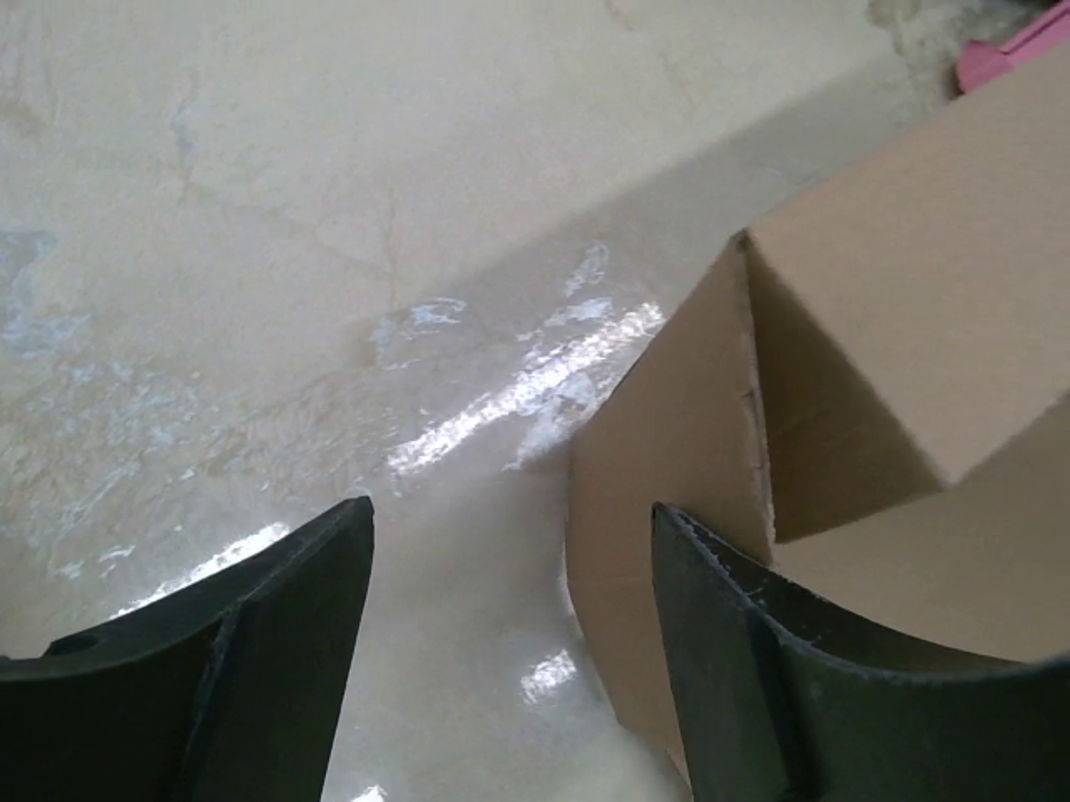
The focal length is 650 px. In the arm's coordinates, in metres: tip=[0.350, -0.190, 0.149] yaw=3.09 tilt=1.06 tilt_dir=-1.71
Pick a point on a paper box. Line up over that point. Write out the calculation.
Paper box: at (863, 360)
Where the gripper would land: (473, 527)
Error right in the image ≈ 0.059 m
Error up in the image ≈ 0.025 m
Image right, in the arm's axes = (cos(yaw), sin(yaw)) = (cos(3.09), sin(3.09)) = (-0.999, 0.052)
Image up, in the arm's axes = (-sin(yaw), cos(yaw)) = (-0.052, -0.999)
Move = error right * image right + error up * image up = 0.059 * (-0.999, 0.052) + 0.025 * (-0.052, -0.999) = (-0.060, -0.022) m
New position = tip + move = (0.350, -0.190) + (-0.060, -0.022) = (0.290, -0.212) m
Distance to move = sqrt((-0.060)^2 + (-0.022)^2) = 0.064 m
Already lined up (within 0.02 m)? 0.064 >= 0.02, so no
